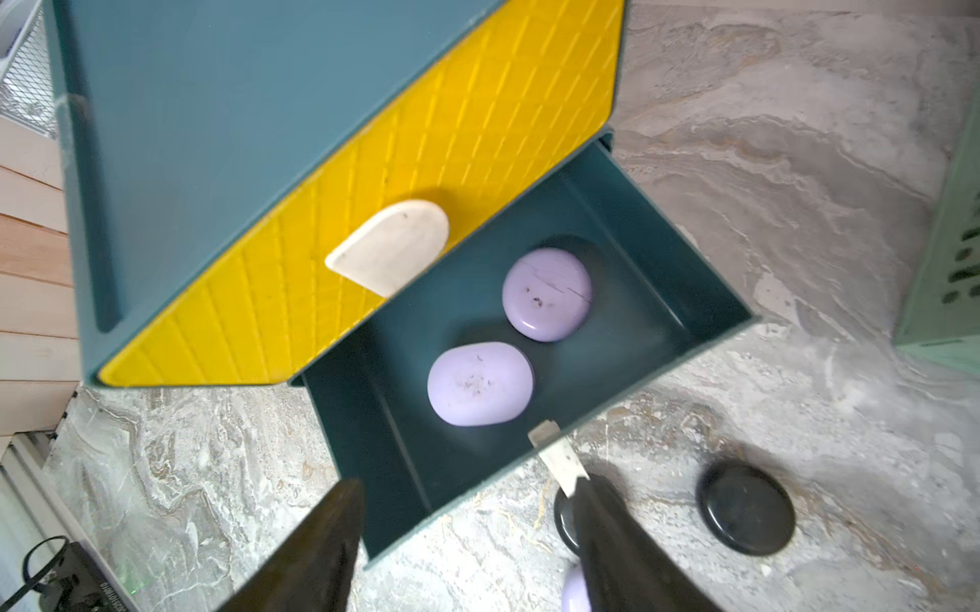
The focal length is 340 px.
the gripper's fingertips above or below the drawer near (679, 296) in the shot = below
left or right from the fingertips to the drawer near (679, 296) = right
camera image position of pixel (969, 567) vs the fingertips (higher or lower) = lower
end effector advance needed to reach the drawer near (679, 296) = 9.1cm
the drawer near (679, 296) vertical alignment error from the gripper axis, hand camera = 1.5cm up
